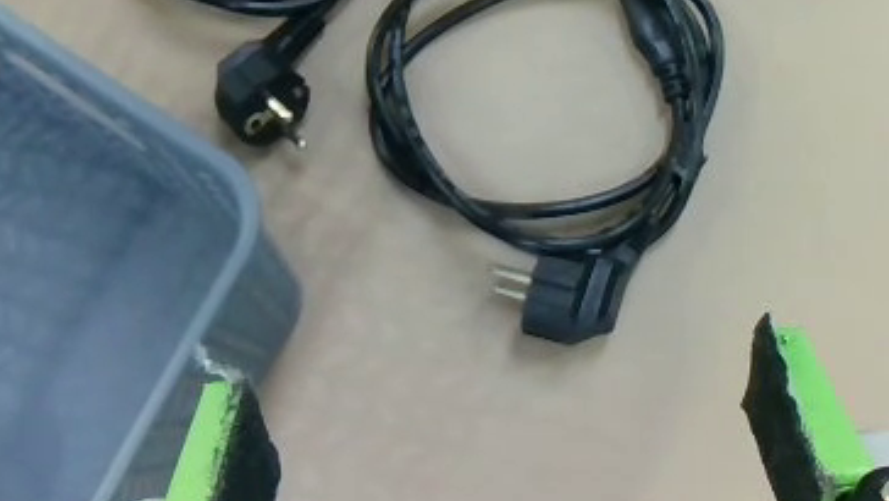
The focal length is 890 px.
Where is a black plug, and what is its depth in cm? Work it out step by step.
Pixel: (567, 299)
Edges: (564, 256), (577, 343)
Size in the image = sqrt((577 - 564)^2 + (343 - 256)^2) = 88 px
True size: about 3.4 cm
Distance from the camera = focal length * true size / size in the image = 890 * 3.4 / 88 = 34.4 cm
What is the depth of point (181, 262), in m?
0.36
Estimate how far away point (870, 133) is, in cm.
39.8
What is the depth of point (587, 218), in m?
0.38
